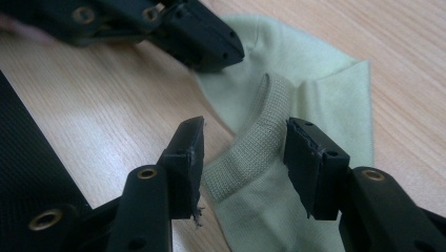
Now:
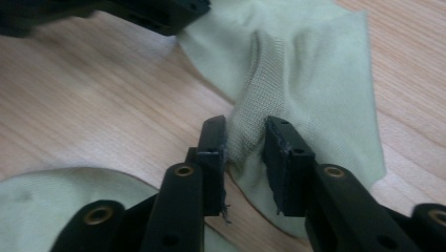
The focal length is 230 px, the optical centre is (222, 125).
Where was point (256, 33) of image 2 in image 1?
moved
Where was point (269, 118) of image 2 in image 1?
moved
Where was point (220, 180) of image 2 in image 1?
on the gripper
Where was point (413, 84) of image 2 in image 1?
out of view
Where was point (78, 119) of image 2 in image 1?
[296, 12]
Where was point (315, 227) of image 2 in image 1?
on the gripper
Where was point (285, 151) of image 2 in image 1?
on the gripper
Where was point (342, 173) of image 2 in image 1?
on the gripper
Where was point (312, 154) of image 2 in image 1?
on the gripper
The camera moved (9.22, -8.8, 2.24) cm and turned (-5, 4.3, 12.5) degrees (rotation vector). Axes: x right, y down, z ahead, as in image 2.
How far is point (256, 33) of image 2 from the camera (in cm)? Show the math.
Same point in image 1: it moved, so can't triangulate
Depth ≈ 10.2 cm
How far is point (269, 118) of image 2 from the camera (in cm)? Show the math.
Same point in image 1: it moved, so can't triangulate
Depth ≈ 9.2 cm
